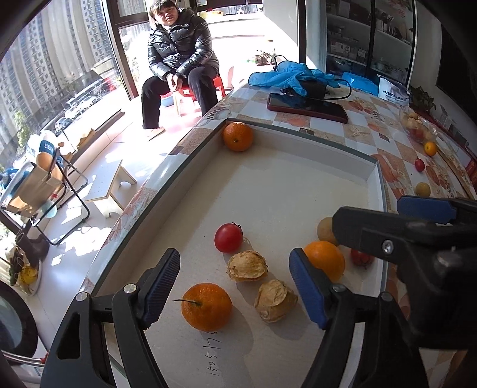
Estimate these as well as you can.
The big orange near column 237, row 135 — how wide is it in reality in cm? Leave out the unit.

3.9

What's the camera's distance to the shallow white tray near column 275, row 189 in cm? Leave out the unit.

19.2

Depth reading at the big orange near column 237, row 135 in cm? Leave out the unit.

21.3

